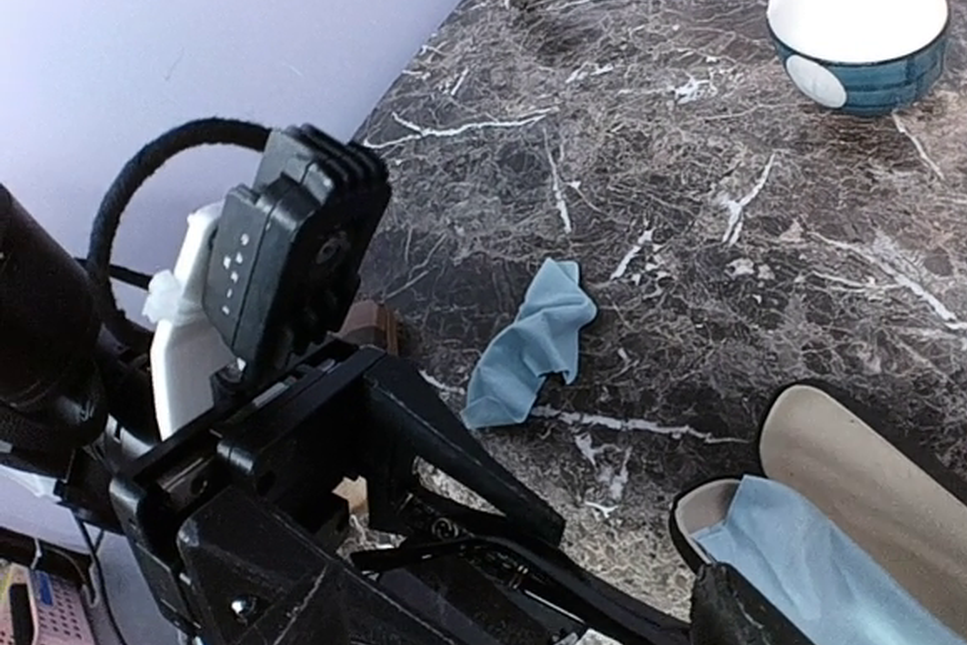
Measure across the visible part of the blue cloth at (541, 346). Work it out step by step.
Actual span ≈ 9.8 cm
Opposite edges: (489, 424), (580, 289)
Apparent span = √((580 − 489)² + (424 − 289)²) = 163 px
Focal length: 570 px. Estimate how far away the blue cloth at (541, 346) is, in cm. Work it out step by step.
Depth = focal length × actual span / apparent span = 570 × 9.8 / 163 = 34.3 cm
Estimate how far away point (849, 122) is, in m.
0.303
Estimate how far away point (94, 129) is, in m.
0.466
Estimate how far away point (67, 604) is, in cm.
48.9
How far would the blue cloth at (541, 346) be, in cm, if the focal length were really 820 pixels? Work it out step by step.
Depth = focal length × actual span / apparent span = 820 × 9.8 / 163 = 49.3 cm
